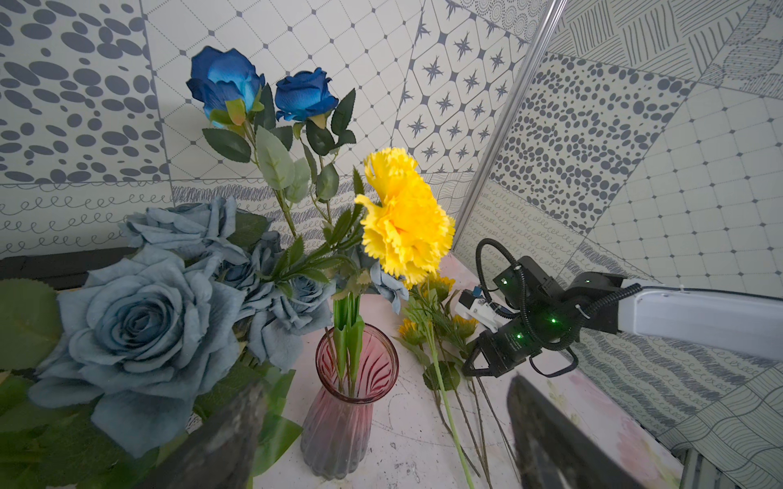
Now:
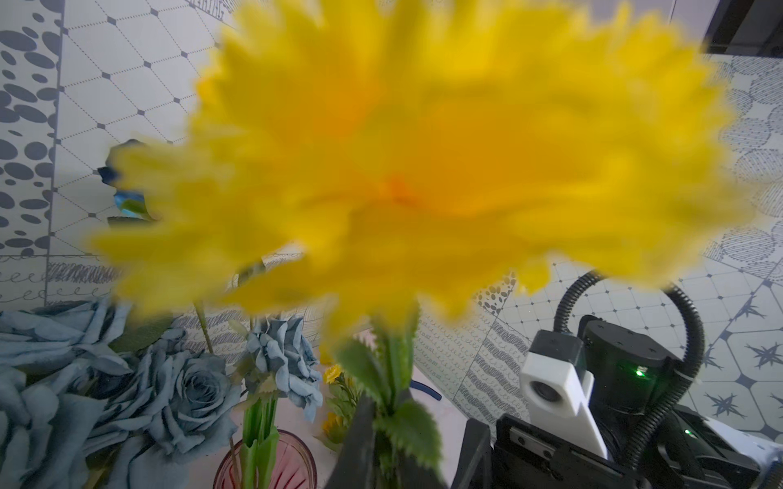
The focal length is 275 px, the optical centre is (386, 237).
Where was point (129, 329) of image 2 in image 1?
[238, 228]
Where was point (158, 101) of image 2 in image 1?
[223, 19]
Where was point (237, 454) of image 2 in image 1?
[331, 337]
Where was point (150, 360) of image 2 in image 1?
[259, 255]
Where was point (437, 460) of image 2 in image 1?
moved
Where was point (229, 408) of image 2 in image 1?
[328, 296]
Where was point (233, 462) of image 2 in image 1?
[329, 343]
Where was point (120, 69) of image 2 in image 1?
out of view
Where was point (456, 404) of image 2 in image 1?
hidden
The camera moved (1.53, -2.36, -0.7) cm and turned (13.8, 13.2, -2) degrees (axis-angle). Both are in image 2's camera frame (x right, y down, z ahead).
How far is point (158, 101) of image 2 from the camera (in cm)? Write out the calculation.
In image 1: (223, 19)
Lens distortion: small, but non-square pixels can throw off triangulation
Depth ≈ 36.5 cm
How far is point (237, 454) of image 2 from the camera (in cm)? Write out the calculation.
In image 1: (331, 337)
Lens distortion: small, but non-square pixels can throw off triangulation
Depth ≈ 28.0 cm
